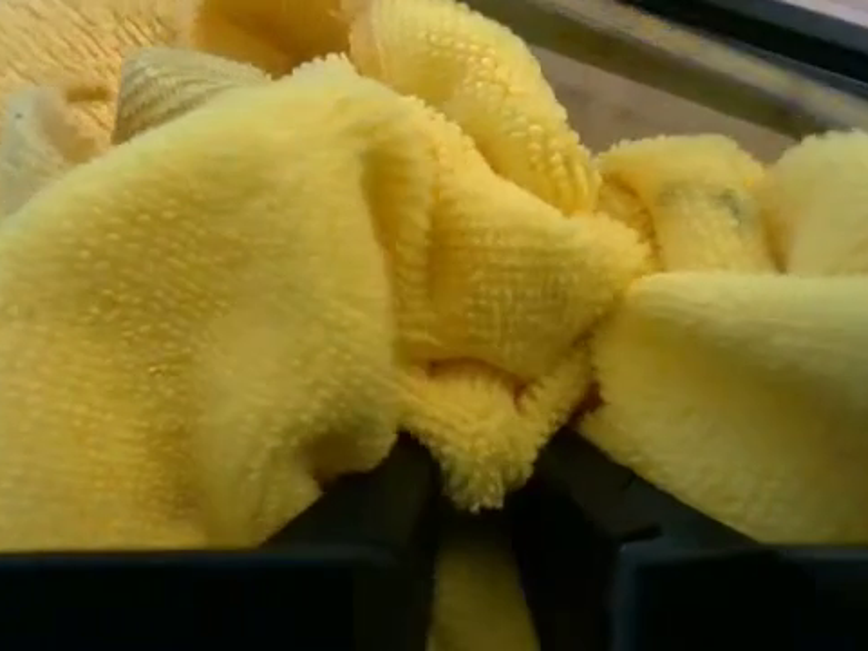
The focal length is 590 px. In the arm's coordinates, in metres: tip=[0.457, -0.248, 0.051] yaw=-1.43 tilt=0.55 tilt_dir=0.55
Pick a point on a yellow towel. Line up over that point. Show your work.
Yellow towel: at (286, 292)
Where the gripper would land: (471, 427)
Error right in the image ≈ -0.014 m
Error up in the image ≈ 0.016 m
Image right, in the arm's axes = (cos(yaw), sin(yaw)) = (cos(-1.43), sin(-1.43)) = (0.140, -0.990)
Image up, in the arm's axes = (-sin(yaw), cos(yaw)) = (0.990, 0.140)
Move = error right × image right + error up × image up = -0.014 × (0.140, -0.990) + 0.016 × (0.990, 0.140) = (0.014, 0.016) m
New position = tip + move = (0.457, -0.248) + (0.014, 0.016) = (0.471, -0.232) m
Distance to move = √(0.014² + 0.016²) = 0.021 m
Already lined up (within 0.02 m)? 0.021 ≥ 0.02, so no
